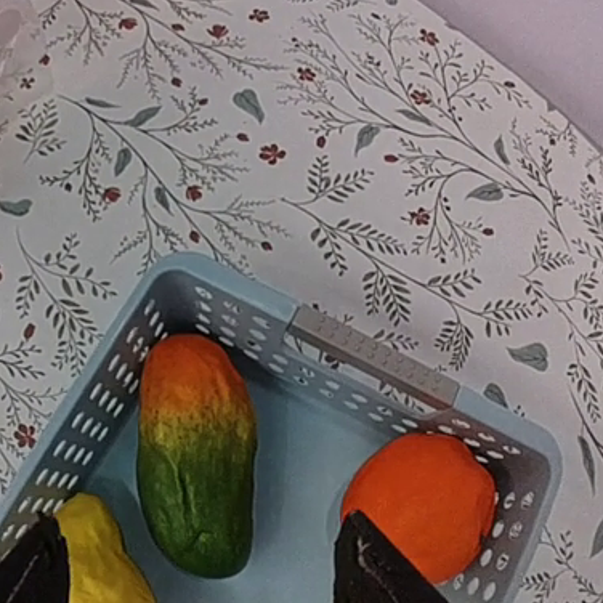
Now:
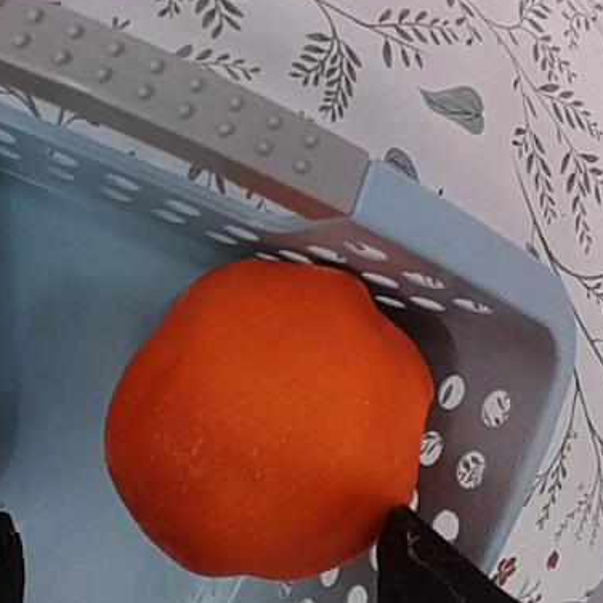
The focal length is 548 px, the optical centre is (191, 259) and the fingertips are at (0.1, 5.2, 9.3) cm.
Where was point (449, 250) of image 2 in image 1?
[493, 419]
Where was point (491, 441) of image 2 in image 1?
[524, 515]
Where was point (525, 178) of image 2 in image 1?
[576, 395]
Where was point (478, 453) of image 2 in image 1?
[519, 522]
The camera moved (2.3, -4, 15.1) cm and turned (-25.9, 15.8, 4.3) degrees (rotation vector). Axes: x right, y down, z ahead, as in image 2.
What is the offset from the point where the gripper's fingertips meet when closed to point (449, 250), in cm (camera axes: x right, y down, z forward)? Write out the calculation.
In image 1: (493, 419)
Lens distortion: too large to triangulate
Depth by eye ≈ 8.6 cm
Right of the camera ≈ 4.4 cm
Down from the camera ≈ -0.1 cm
Offset = (right, down, depth) - fingertips = (4.4, -0.1, 8.6) - (0.1, 5.2, 9.3) = (4.3, -5.3, -0.7) cm
Is that point where the fingertips would close? no
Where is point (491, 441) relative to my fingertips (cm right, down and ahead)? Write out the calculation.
In image 1: (524, 515)
Lens distortion: too large to triangulate
Depth by eye ≈ 10.1 cm
Right of the camera ≈ 6.4 cm
Down from the camera ≈ 3.9 cm
Offset = (right, down, depth) - fingertips = (6.4, 3.9, 10.1) - (0.1, 5.2, 9.3) = (6.3, -1.3, 0.8) cm
Is that point where the fingertips would close? no
